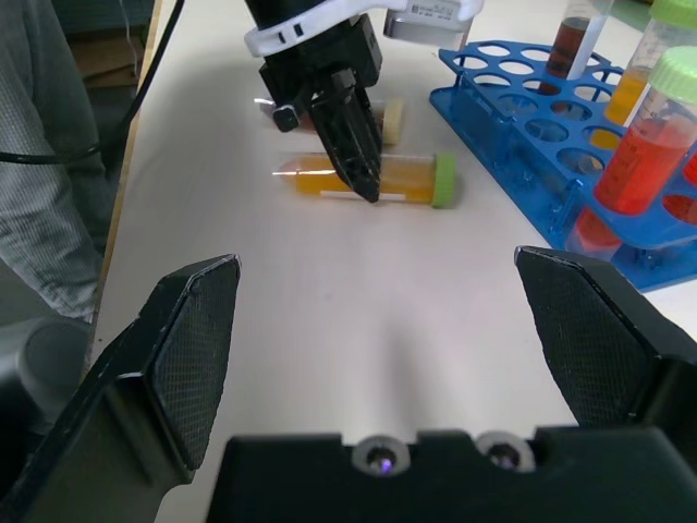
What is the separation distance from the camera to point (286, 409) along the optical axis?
18.9 centimetres

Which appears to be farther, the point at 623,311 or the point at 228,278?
the point at 228,278

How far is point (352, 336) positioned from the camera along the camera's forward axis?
0.706 ft

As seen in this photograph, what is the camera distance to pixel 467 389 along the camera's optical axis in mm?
197

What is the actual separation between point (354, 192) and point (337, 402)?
0.139 meters

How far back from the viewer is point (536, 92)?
0.326 m

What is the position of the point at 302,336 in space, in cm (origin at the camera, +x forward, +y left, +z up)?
(21.4, 2.1, -3.7)

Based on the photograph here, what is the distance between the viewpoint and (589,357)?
2.92 inches

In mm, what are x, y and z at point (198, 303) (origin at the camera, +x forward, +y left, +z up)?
(77, 26, -7)

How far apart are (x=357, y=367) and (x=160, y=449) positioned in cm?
14.3

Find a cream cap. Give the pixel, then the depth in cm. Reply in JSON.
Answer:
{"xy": [392, 121], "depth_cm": 32.5}

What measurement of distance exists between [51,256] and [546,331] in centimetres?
89.7

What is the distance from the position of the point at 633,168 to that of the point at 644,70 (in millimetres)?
94

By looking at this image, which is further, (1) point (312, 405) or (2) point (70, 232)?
(2) point (70, 232)

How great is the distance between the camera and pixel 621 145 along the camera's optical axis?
0.681 ft

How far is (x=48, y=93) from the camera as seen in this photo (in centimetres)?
72.2

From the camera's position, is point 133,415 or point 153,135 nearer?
point 133,415

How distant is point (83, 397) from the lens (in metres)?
0.058
